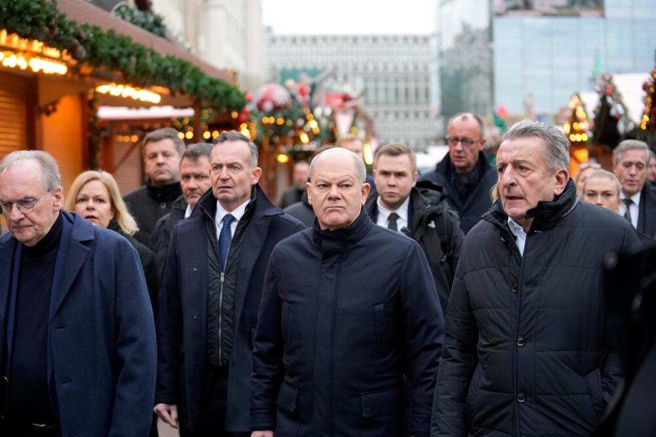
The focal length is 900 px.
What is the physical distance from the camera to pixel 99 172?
638 cm

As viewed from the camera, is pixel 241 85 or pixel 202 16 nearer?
pixel 241 85

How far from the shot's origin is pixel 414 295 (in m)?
4.25

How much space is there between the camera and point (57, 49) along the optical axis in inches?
292

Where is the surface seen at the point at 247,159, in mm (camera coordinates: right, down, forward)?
(-496, -363, 5566)

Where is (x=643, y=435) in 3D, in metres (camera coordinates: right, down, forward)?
(0.71, 0.49, 2.02)

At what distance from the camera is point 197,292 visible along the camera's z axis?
5250 millimetres

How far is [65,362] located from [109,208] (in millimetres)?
2350

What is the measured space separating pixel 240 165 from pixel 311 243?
133cm

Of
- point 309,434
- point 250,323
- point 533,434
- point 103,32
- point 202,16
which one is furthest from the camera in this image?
point 202,16

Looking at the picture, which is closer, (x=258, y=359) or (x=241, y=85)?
(x=258, y=359)

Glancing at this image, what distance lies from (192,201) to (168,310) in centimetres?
159

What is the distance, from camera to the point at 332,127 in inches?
843

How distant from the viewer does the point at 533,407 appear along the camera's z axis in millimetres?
3502

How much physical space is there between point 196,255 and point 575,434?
8.69 feet

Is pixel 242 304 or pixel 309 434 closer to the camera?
pixel 309 434

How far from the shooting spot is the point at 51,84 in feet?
34.4

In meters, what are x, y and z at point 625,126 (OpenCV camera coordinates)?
(5.97, -1.85, 18.08)

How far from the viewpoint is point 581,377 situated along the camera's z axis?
3.48 meters

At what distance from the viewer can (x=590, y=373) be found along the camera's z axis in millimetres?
3492

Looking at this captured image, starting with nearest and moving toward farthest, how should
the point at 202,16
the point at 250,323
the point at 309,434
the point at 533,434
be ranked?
the point at 533,434 → the point at 309,434 → the point at 250,323 → the point at 202,16

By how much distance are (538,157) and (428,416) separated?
1306 mm

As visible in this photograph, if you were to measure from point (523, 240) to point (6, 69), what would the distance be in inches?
277
